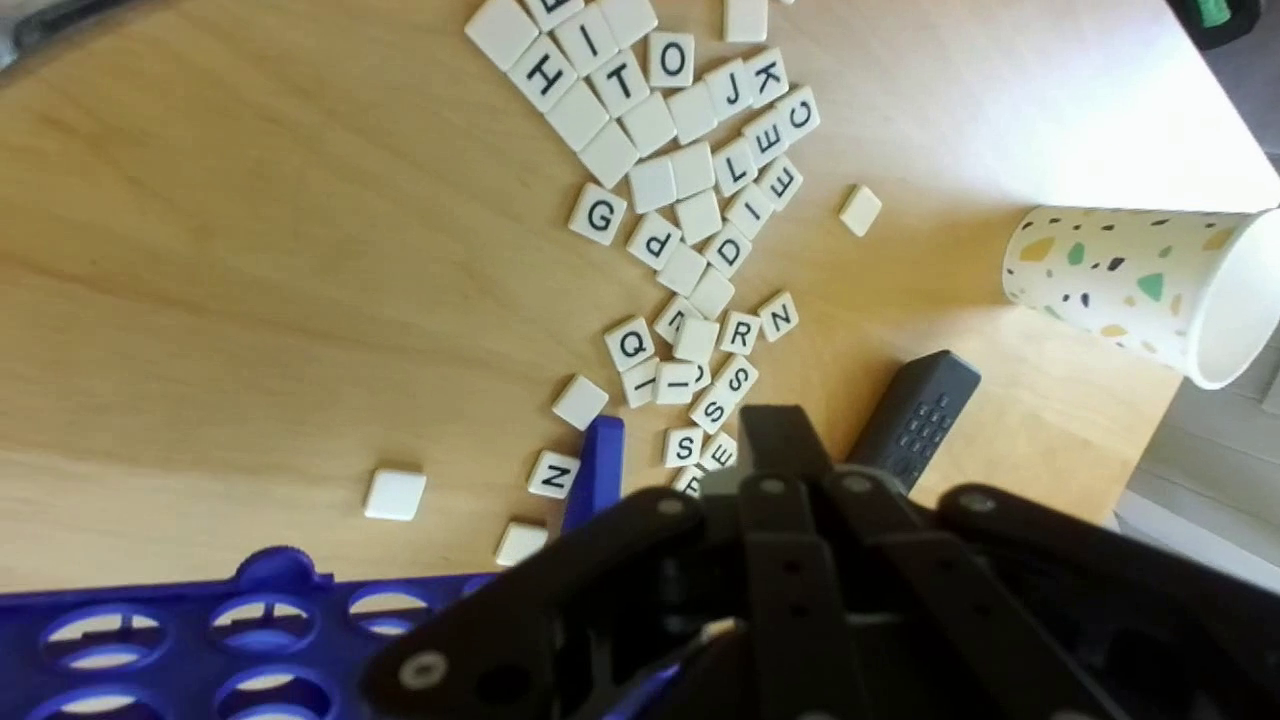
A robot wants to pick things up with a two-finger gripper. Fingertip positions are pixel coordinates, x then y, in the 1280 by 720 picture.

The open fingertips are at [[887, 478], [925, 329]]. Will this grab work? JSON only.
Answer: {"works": true}

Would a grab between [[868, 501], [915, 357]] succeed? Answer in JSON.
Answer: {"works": false, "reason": "finger_hits_object"}

